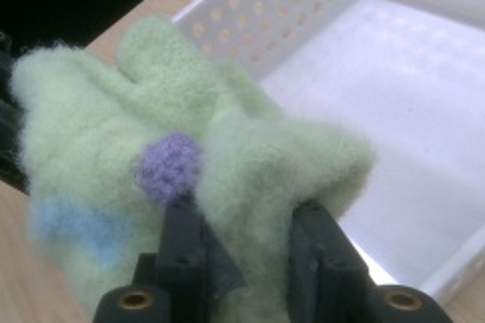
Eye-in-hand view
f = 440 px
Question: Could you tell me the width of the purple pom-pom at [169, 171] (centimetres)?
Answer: 1.4 centimeters

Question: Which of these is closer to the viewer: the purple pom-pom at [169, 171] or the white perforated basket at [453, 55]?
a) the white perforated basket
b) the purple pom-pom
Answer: b

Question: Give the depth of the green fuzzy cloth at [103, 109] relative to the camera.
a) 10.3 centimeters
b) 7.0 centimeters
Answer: a

